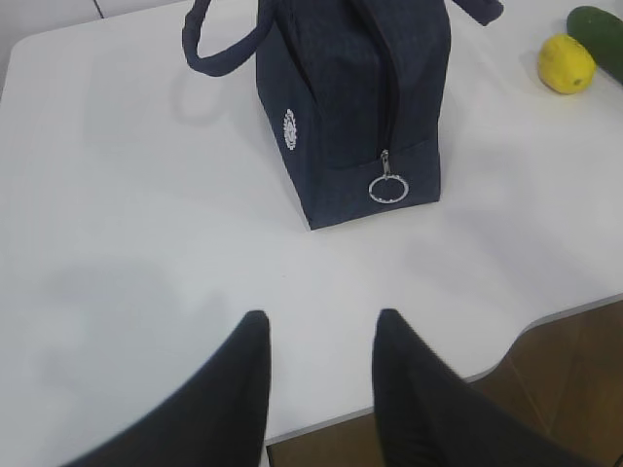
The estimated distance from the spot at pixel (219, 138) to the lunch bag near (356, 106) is 22 centimetres.
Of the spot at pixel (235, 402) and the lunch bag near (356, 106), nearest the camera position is the spot at pixel (235, 402).
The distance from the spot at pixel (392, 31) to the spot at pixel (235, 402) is 26 centimetres.
